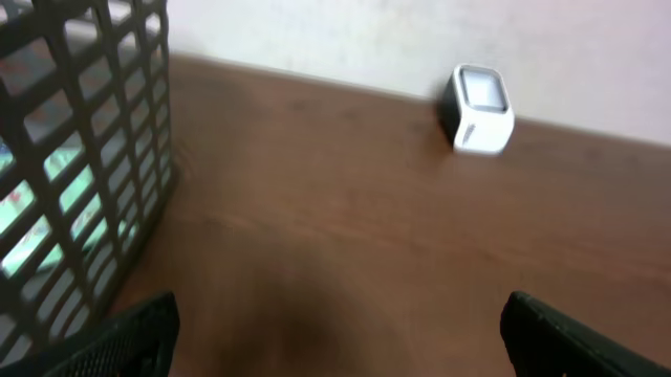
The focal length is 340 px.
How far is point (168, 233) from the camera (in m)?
0.33
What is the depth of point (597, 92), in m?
0.62
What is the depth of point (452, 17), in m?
0.54
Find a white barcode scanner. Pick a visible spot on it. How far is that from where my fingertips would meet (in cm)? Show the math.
Where the fingertips would meet: at (334, 309), depth ~ 9.5 cm
White barcode scanner: at (476, 114), depth ~ 49.3 cm
Forward = object depth - fingertip depth = 49.3 - 9.5 = 39.8 cm
Right of the fingertips ~ 20.1 cm
Down from the fingertips ~ -14.2 cm
Distance = sqrt(forward**2 + right**2 + down**2) = sqrt(39.8**2 + 20.1**2 + (-14.2)**2) = 46.8 cm
